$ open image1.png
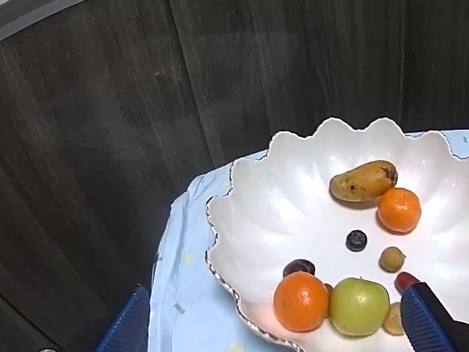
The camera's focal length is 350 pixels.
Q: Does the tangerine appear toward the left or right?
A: right
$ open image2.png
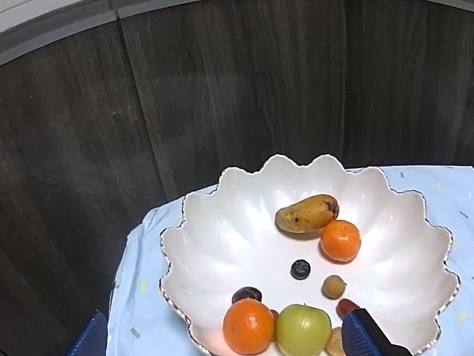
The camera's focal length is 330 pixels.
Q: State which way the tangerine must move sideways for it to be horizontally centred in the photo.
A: left
